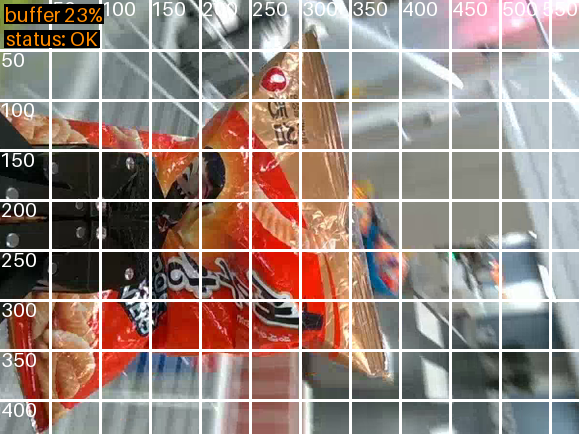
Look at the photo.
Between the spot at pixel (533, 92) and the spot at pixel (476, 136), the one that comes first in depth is the spot at pixel (533, 92).
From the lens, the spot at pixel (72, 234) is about 0.12 m away.
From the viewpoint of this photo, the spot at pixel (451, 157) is 1.57 m away.
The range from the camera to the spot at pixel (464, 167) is 1.53 m.
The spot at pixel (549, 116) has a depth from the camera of 0.37 m.
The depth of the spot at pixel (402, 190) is 1.67 m.
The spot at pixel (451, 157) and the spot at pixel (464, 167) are 0.07 m apart.
